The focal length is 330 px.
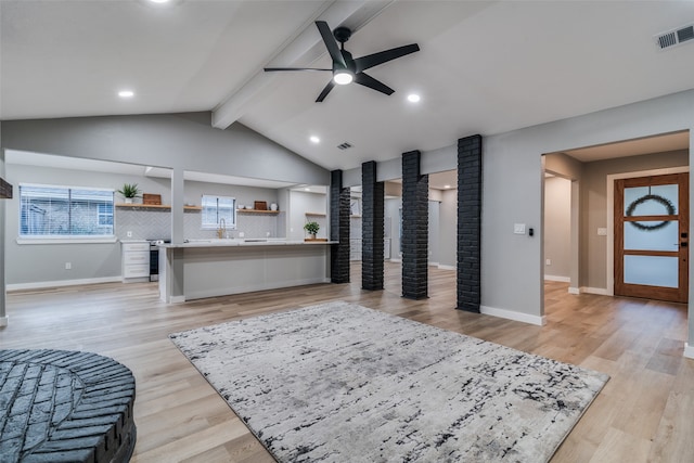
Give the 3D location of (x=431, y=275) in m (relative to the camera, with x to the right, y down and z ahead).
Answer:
(2.06, 1.09, 8.02)

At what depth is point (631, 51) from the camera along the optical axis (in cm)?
267

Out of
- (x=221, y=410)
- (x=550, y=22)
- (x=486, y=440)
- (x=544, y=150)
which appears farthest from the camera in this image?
(x=544, y=150)

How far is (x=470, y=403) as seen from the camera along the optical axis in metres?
2.13

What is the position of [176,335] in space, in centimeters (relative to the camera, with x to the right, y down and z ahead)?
(-182, 111, 349)

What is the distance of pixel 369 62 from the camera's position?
8.91ft

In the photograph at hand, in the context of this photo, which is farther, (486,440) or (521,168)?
(521,168)

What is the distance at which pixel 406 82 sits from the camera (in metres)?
3.64

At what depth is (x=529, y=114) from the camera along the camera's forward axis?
3803 millimetres

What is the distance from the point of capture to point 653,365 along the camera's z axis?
278 centimetres

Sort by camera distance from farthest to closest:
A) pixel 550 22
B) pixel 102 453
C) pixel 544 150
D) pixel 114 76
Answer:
1. pixel 544 150
2. pixel 114 76
3. pixel 550 22
4. pixel 102 453

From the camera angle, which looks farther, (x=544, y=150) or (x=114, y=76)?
(x=544, y=150)

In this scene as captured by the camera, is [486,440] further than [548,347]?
No

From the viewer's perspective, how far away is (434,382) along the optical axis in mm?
2432

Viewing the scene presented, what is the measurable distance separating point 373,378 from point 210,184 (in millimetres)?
7396

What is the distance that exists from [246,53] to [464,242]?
3.60 metres

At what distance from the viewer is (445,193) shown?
9.74 m

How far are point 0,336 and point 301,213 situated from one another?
691cm

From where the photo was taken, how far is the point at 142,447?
5.68 ft

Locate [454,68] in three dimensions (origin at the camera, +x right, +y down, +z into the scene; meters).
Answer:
(1.08, -1.64, 3.29)

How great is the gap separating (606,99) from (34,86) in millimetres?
5522

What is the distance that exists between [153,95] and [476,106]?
12.8ft

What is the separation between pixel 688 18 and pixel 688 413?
2.67 metres
